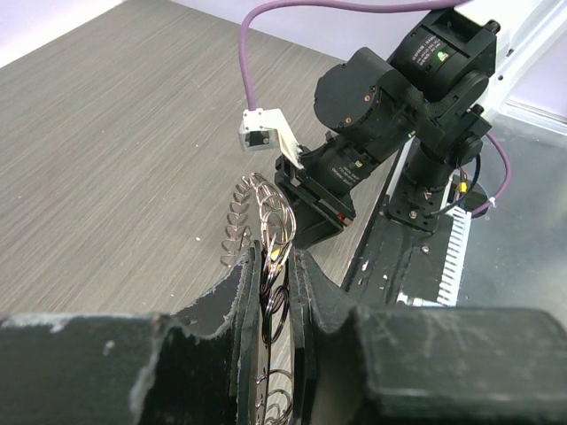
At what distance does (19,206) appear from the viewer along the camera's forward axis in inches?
17.91

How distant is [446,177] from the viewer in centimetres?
50.0

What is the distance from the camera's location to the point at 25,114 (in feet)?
1.820

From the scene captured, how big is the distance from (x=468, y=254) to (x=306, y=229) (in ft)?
0.770

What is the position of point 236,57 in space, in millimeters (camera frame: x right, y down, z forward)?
(-98, -320, 703)

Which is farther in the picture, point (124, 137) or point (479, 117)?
point (124, 137)

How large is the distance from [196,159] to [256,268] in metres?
0.444

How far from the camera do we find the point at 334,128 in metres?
0.284

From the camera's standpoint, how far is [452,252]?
1.546 ft

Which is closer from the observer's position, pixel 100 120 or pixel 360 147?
pixel 360 147

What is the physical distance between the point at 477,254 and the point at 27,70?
808mm

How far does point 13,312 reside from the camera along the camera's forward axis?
37.7 centimetres

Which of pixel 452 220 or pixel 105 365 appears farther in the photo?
pixel 452 220

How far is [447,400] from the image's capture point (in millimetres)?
30

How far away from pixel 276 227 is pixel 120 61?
0.669m

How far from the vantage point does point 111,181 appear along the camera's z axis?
492 mm

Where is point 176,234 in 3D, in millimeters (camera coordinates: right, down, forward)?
(-140, 26, 452)
